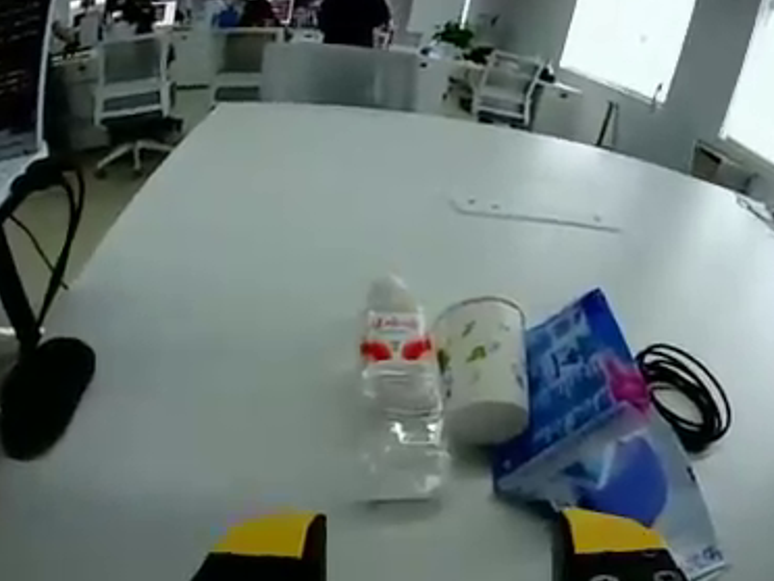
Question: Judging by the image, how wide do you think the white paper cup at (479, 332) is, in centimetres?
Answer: Looks like 5.1 centimetres.

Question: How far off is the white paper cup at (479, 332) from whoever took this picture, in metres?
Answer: Somewhere near 0.276 metres.

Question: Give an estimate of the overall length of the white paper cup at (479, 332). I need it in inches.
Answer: I'd guess 3.7 inches.

